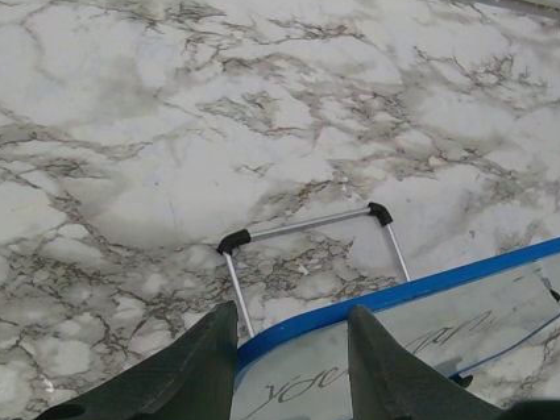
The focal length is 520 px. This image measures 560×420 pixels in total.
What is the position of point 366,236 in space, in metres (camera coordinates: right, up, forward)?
(0.073, -0.022, 0.430)

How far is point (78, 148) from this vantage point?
1.204ft

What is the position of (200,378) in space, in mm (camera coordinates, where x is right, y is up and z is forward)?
(-15, -33, 100)

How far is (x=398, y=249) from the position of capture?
0.438 metres

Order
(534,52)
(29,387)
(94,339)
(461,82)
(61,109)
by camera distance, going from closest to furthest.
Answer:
(29,387), (94,339), (61,109), (461,82), (534,52)

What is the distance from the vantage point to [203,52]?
43.7 centimetres

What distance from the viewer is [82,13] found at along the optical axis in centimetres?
40.7

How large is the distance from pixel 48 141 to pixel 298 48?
0.763 feet

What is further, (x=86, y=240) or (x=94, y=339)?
(x=86, y=240)

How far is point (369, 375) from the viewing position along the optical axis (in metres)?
0.092

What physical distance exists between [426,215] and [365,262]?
0.283 ft

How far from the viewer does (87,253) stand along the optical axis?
342 millimetres

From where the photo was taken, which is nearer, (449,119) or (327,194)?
(327,194)

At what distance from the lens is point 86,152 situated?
0.368 meters

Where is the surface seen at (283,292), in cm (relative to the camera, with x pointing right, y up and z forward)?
(0.3, -6.2, 38.3)

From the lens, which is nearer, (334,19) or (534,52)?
(334,19)

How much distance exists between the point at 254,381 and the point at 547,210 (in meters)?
0.474

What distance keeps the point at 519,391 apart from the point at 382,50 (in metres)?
0.349

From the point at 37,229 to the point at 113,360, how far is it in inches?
3.77

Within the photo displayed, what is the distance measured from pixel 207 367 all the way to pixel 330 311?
5.5 centimetres

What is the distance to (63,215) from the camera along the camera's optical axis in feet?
1.134

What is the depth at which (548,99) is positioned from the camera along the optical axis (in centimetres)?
60.5

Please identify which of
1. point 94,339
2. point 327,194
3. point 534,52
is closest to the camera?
point 94,339
